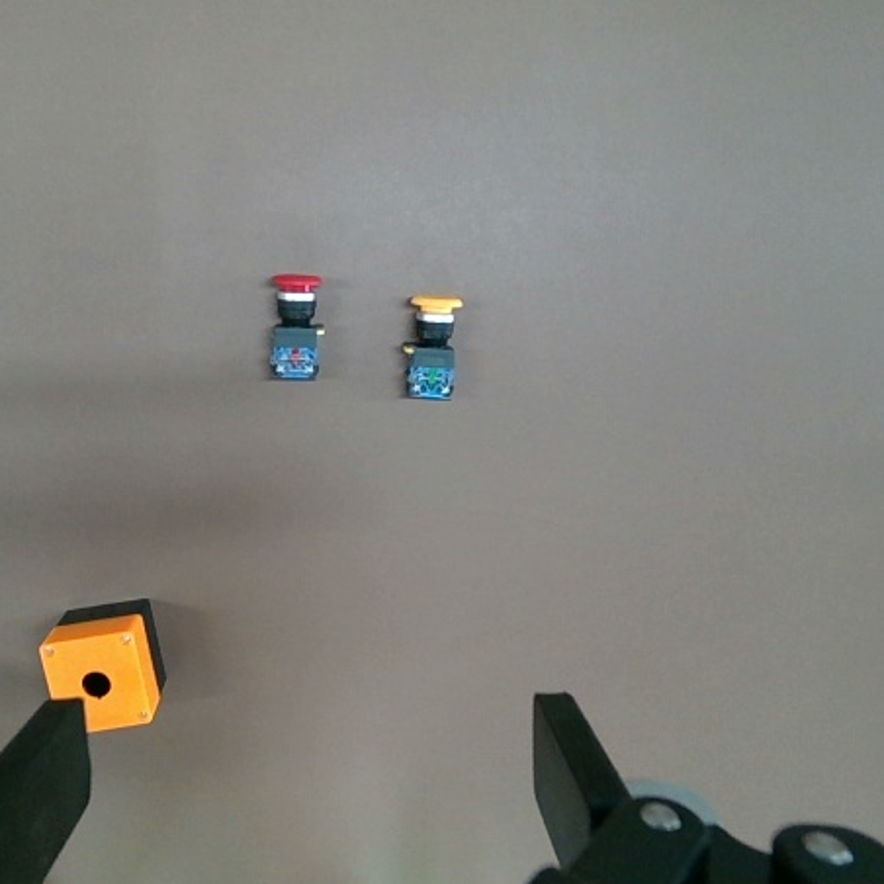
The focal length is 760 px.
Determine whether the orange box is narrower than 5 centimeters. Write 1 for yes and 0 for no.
0
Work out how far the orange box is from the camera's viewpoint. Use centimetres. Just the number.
57.0
